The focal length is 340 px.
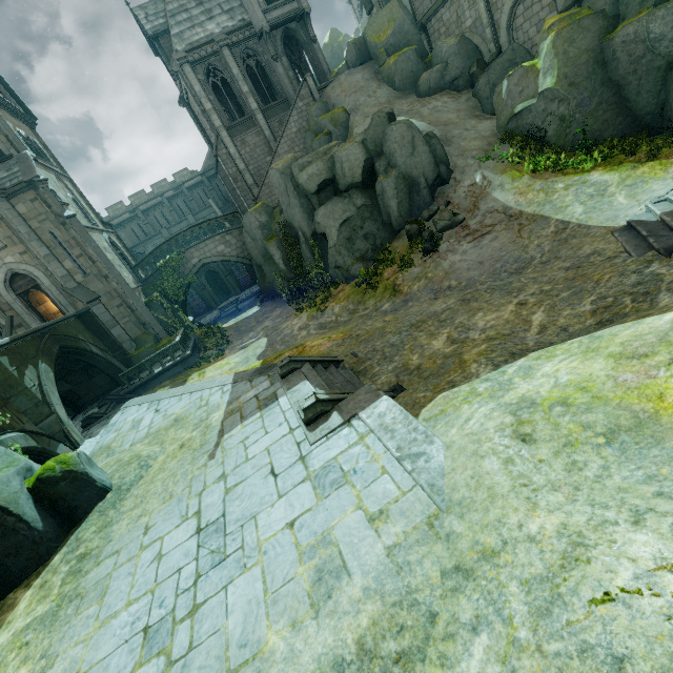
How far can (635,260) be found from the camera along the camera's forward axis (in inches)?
324

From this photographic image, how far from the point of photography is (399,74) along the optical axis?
22531mm

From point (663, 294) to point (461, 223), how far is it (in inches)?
397

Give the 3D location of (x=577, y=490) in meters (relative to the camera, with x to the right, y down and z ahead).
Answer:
(2.43, 1.55, 3.39)

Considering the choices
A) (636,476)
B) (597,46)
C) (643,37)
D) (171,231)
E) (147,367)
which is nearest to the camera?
(636,476)

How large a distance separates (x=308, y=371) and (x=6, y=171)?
23.3m

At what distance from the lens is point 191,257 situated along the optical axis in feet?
85.4

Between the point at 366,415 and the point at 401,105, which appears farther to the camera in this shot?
the point at 401,105

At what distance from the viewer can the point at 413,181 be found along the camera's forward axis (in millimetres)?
17094

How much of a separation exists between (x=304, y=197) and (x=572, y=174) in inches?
548

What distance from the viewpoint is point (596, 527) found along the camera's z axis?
9.34 ft

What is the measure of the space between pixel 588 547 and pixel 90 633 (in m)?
7.02

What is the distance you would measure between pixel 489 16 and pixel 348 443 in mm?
26283

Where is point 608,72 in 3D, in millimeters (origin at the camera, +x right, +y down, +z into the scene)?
(10659, -10371, 13195)

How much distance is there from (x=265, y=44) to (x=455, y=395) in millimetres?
32964

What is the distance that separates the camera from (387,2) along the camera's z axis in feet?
84.7

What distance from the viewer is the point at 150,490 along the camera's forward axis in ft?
26.8

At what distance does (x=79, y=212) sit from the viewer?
75.2 feet

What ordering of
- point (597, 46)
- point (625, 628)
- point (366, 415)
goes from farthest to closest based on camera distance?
point (597, 46) → point (366, 415) → point (625, 628)

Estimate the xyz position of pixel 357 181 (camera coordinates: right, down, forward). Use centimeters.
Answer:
(111, -840, 1823)

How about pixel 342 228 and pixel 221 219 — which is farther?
pixel 221 219

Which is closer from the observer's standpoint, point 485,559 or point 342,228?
point 485,559

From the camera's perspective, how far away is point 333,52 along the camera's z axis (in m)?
40.7
